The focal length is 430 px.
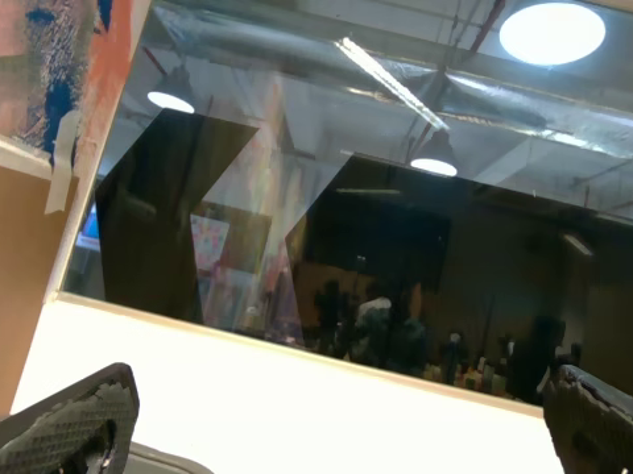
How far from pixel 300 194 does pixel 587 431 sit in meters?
0.836

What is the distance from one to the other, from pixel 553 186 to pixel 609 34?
36.9 centimetres

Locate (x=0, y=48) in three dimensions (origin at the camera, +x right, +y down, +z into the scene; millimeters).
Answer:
(-447, -269, 628)

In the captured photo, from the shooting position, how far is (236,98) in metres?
0.920

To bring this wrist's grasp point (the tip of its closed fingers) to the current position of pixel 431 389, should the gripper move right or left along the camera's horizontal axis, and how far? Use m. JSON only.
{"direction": "right", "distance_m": 0.222}

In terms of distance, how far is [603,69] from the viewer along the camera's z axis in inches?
35.55

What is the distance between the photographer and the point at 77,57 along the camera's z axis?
77.9 centimetres

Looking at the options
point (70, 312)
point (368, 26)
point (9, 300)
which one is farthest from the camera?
point (368, 26)

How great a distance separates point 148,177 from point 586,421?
37.08 inches

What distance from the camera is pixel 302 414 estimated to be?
811 millimetres

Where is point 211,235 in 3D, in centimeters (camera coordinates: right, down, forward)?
(-21.5, -0.4, 89.8)

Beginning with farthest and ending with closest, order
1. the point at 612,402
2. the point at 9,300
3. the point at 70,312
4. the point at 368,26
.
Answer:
the point at 368,26
the point at 70,312
the point at 9,300
the point at 612,402

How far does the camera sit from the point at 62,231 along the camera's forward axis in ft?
2.803

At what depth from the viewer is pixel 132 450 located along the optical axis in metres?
0.530

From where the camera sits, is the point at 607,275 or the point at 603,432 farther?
the point at 607,275

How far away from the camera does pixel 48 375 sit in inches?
32.86

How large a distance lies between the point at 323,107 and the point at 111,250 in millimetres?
534

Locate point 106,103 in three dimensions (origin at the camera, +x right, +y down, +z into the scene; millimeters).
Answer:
(-429, -274, 894)

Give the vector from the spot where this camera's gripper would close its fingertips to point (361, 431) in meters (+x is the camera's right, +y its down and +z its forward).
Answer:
(0.082, 0.334, 0.709)

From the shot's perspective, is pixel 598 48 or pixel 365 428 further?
pixel 598 48

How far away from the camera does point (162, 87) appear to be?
0.929 meters

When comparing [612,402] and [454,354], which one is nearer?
[612,402]

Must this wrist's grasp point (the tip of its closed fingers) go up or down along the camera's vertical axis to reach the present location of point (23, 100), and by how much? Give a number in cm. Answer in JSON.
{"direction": "up", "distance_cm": 24.7}

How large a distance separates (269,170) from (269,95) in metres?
0.163

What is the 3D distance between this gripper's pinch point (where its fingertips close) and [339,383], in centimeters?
76.4

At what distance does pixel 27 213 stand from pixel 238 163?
0.382 metres

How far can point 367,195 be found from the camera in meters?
0.898
